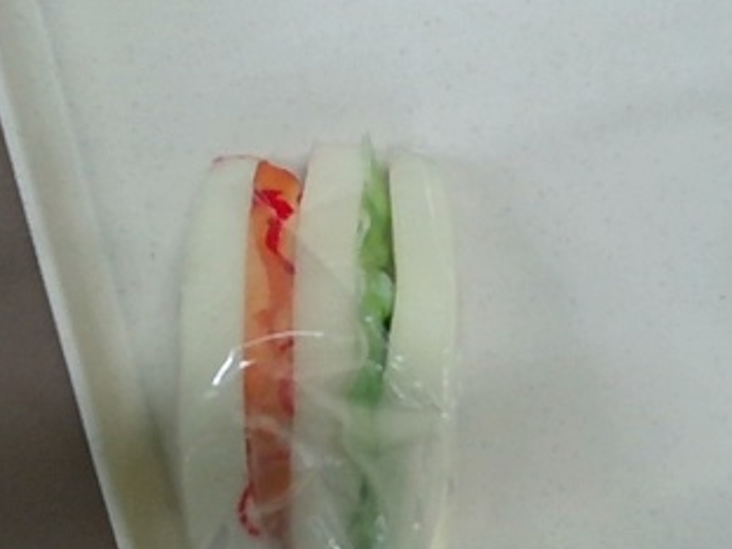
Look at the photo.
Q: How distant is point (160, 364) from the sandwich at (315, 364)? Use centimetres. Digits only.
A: 6.7
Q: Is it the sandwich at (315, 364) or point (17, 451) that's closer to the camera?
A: sandwich at (315, 364)
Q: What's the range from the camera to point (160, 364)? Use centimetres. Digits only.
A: 20.5
